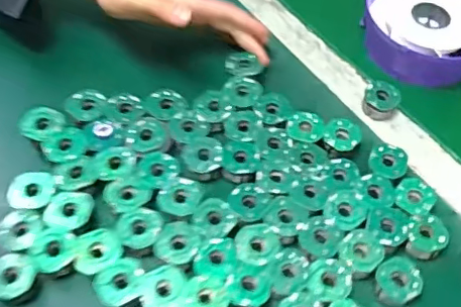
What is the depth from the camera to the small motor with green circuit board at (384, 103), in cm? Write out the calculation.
Edge pixels: (381, 80), (381, 121)
Physical size across the view ≈ 3.6 cm
Size in the image = 121 − 80 = 41 px
Focal length ≈ 560 px
Distance = focal length × physical size ÷ size in the image = 560 × 3.6 ÷ 41 = 49.2 cm
